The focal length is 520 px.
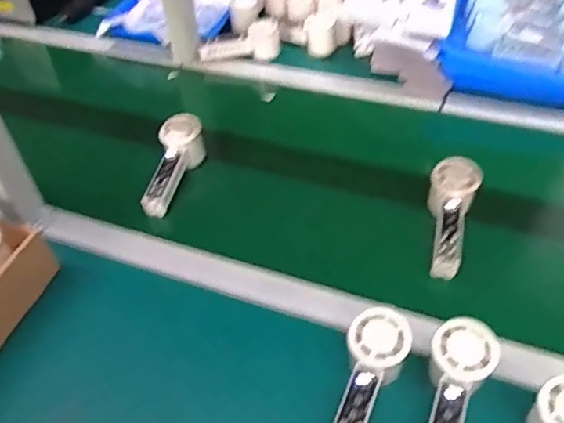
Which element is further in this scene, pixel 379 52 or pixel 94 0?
pixel 94 0

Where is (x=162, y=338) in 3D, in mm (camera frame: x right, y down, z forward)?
(-131, 139, 569)

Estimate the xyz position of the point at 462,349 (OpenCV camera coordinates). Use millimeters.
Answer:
(164, 126, 475)

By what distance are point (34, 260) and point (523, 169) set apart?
672 mm

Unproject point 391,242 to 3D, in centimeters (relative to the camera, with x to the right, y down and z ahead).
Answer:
(16.8, 4.8, 80.0)

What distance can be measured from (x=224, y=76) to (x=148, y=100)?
0.530ft

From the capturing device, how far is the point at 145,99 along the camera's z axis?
103.3cm

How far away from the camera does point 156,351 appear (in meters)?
0.567

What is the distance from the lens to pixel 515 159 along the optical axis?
77.1 centimetres

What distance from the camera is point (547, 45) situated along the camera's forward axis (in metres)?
0.814

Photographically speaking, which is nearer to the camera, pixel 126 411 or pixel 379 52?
pixel 126 411

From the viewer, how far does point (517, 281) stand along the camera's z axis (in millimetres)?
766

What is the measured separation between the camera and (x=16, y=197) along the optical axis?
0.970 metres

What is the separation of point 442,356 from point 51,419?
400 mm

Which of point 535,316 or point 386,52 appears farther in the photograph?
point 386,52

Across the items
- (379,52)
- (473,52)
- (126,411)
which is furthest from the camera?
(379,52)

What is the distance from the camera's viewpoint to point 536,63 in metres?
0.804

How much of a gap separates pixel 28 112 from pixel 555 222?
2.848ft

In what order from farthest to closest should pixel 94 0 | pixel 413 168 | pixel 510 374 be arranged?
pixel 94 0 > pixel 413 168 > pixel 510 374

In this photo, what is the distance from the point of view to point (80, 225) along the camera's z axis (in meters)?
0.694

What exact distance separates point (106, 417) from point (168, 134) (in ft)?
1.222

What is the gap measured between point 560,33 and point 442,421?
26.67 inches

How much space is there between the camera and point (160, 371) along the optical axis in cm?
56.5
